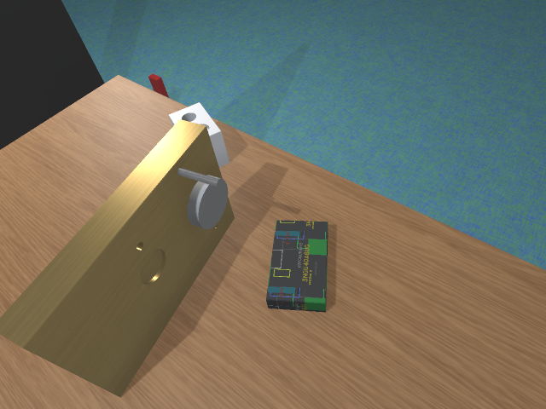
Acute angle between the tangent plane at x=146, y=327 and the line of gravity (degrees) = 0
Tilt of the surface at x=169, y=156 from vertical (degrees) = 90
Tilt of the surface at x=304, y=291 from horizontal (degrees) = 0
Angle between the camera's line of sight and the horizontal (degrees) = 51
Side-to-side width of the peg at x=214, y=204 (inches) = 2
